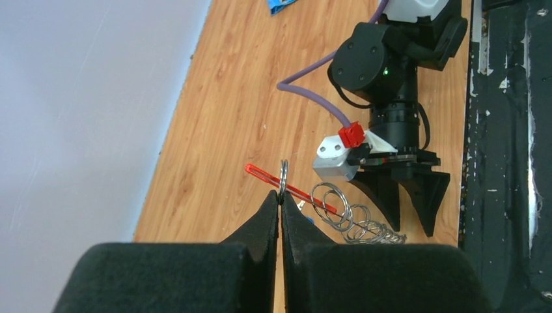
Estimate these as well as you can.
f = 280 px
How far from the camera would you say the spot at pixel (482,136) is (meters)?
About 0.363 m from the camera.
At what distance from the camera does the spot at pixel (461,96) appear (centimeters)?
Its depth is about 39.3 cm.
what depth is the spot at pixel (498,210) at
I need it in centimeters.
Estimated at 32.8 cm.
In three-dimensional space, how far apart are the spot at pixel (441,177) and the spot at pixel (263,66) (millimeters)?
Best guess: 462 mm.
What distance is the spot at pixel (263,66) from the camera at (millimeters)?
It's roughly 653 mm from the lens.
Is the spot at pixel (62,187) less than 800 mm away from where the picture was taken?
yes
